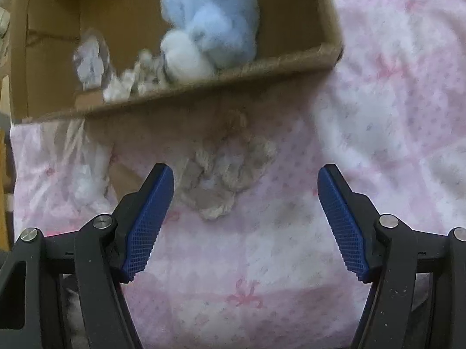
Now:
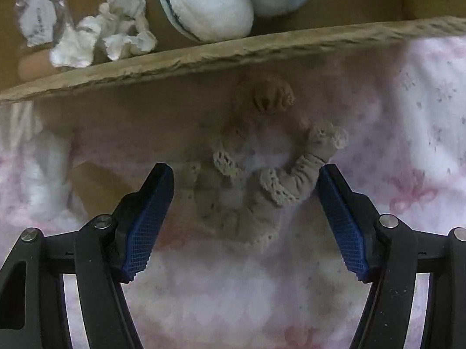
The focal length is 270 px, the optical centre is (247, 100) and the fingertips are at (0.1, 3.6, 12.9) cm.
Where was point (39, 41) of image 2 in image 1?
[91, 85]
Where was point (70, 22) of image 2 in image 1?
[114, 73]
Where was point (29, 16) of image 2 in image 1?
[84, 67]
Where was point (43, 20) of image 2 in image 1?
[94, 71]
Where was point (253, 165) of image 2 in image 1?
[223, 163]
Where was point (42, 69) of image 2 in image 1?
[92, 101]
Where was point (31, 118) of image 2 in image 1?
[82, 136]
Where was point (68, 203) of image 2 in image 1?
[105, 193]
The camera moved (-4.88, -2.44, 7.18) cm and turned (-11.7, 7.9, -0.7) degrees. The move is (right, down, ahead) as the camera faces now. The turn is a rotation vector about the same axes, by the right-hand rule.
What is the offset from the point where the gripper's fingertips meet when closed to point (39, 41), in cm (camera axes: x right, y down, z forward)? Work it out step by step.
Same point in image 1: (91, 85)
Lens distortion: too large to triangulate
Estimated depth ≈ 15.4 cm
Right of the camera ≈ -15.6 cm
Down from the camera ≈ -4.5 cm
From the fingertips = (right, down, depth) - fingertips = (-15.6, -4.5, 15.4) - (0.1, 3.6, 12.9) = (-15.7, -8.1, 2.5) cm
Between the fingers? no
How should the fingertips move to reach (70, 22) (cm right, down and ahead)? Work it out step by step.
Same point in image 1: (114, 73)
Lens distortion: too large to triangulate
Estimated depth ≈ 15.5 cm
Right of the camera ≈ -12.6 cm
Down from the camera ≈ -5.6 cm
From the fingertips = (right, down, depth) - fingertips = (-12.6, -5.6, 15.5) - (0.1, 3.6, 12.9) = (-12.7, -9.2, 2.6) cm
Between the fingers? no
